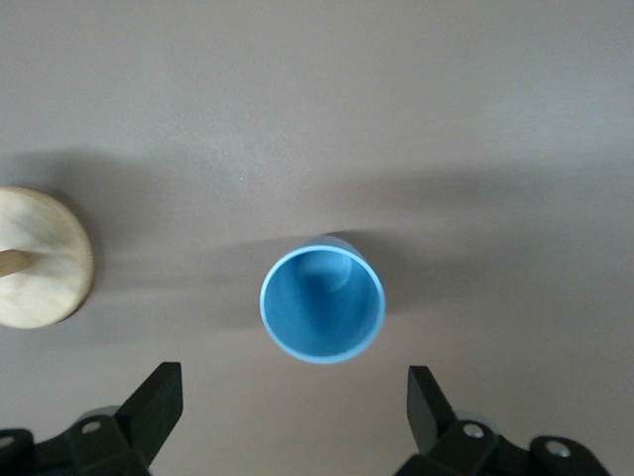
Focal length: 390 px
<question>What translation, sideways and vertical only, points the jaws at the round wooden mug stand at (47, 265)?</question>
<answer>23.4 centimetres left and 2.6 centimetres up to line up with the round wooden mug stand.</answer>
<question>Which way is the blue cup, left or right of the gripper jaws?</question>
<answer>It's right for the blue cup.</answer>
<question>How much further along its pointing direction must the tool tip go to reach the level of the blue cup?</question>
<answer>Roughly 18.0 centimetres.</answer>
